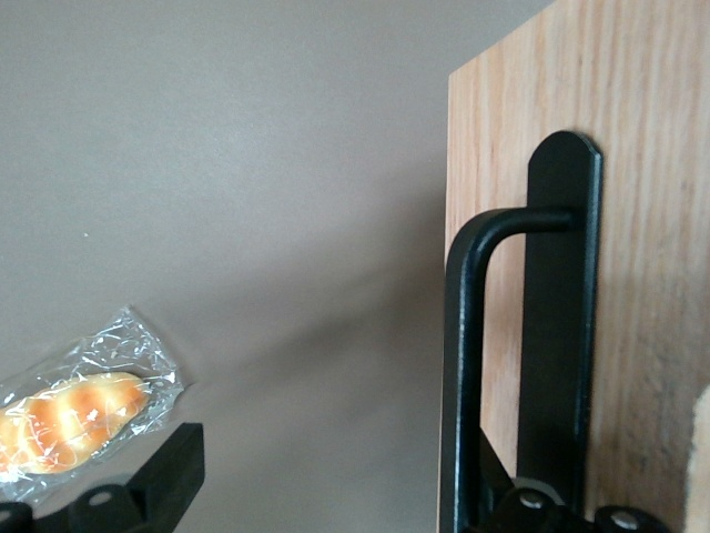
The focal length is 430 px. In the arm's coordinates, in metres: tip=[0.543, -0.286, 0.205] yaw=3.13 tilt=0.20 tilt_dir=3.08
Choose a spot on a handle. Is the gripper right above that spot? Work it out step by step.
Handle: pixel (465, 365)
Going straight down, the gripper lands at: (293, 294)
Error right in the picture: about 0.032 m
Error up in the picture: about 0.034 m, ignoring height (the point only appears below the landing spot because of the viewpoint)
Picture right, in the arm's axes = (cos(yaw), sin(yaw)) = (cos(3.13), sin(3.13)) = (-1.000, 0.012)
Picture up, in the arm's axes = (-sin(yaw), cos(yaw)) = (-0.012, -1.000)
Move = error right * picture right + error up * picture up = 0.032 * (-1.000, 0.012) + 0.034 * (-0.012, -1.000) = (-0.032, -0.034) m
New position = tip + move = (0.543, -0.286) + (-0.032, -0.034) = (0.511, -0.320) m
Distance to move = sqrt((-0.032)^2 + (-0.034)^2) = 0.047 m
Lined up (within 0.02 m)? 0.047 >= 0.02, so no
